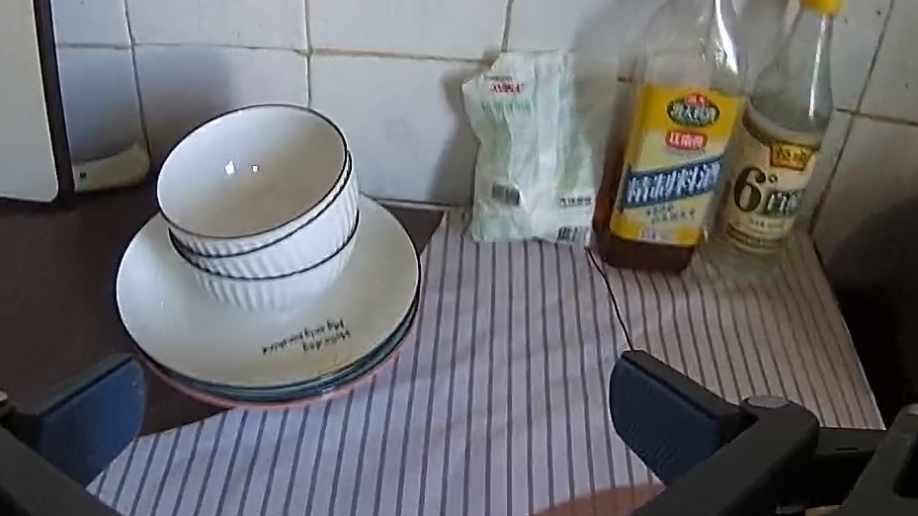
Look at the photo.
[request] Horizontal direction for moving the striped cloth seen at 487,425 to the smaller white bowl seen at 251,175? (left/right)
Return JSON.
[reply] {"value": "left"}
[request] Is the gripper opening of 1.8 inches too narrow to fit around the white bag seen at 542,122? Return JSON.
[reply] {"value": true}
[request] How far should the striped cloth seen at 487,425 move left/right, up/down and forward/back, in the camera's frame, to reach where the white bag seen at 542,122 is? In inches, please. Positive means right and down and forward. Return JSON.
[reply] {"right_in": 2.2, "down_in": -7.6, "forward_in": 4.0}
